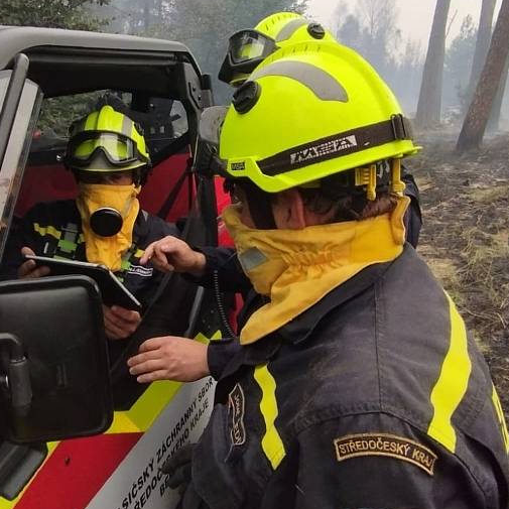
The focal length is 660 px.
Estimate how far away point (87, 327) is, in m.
0.82
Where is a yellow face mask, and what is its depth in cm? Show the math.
Pixel: (308, 261)
Edges: (252, 283), (403, 225)
Size in pixels = √((403 − 252)² + (283 − 225)²) = 162 px
Actual size ≈ 24.0 cm
Distance from the camera = focal length × actual size / size in pixels = 660 × 24.0 / 162 = 97.8 cm
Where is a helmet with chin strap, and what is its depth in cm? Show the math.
Pixel: (312, 127)
Edges: (200, 129), (407, 123)
Size in pixels = √((407 − 200)² + (129 − 123)²) = 207 px
Actual size ≈ 30.9 cm
Distance from the camera = focal length × actual size / size in pixels = 660 × 30.9 / 207 = 98.5 cm
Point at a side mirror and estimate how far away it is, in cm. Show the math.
Pixel: (53, 355)
Edges: (35, 280), (72, 435)
Size in pixels = √((72 − 35)² + (435 − 280)²) = 159 px
Actual size ≈ 19.8 cm
Distance from the camera = focal length × actual size / size in pixels = 660 × 19.8 / 159 = 82.2 cm
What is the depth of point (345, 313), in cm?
92.5
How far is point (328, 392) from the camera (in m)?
0.83
